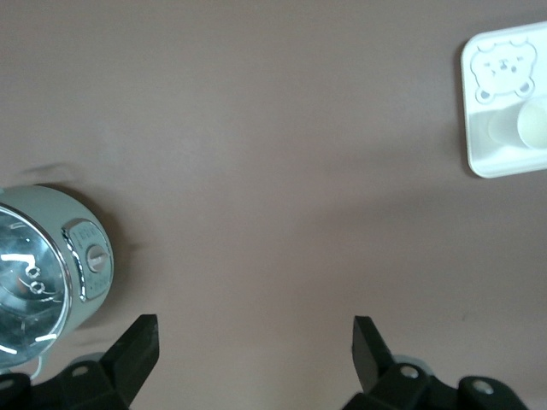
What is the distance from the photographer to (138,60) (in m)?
0.52

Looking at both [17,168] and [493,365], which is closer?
[17,168]

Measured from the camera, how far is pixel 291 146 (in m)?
0.54

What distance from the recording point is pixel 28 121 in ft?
1.74

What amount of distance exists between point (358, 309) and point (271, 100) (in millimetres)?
388

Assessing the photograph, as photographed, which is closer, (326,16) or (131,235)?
(326,16)

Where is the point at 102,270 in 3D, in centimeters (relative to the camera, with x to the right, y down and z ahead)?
(-26.5, 9.4, 50.3)

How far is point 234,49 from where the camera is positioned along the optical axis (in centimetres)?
51.4

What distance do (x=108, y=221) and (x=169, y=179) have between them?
129 millimetres

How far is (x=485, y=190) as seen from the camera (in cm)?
55.1

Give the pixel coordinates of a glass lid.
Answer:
(43,273)

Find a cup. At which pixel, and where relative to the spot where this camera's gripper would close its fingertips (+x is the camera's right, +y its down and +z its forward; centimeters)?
[534, 127], offset (40.8, -18.7, 34.1)

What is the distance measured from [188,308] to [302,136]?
35.8cm

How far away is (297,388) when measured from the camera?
0.61 m

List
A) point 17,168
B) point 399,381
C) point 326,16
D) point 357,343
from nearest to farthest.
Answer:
1. point 399,381
2. point 357,343
3. point 326,16
4. point 17,168

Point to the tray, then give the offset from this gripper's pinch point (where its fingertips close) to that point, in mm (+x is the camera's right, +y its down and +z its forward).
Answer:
(487, 129), offset (353, -191, 368)

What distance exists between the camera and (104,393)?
0.294 feet

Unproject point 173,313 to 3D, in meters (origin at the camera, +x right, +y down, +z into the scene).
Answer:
(-0.182, 0.185, 0.586)

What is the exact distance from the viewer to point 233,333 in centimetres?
59.3

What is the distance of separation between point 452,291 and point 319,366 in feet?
0.90
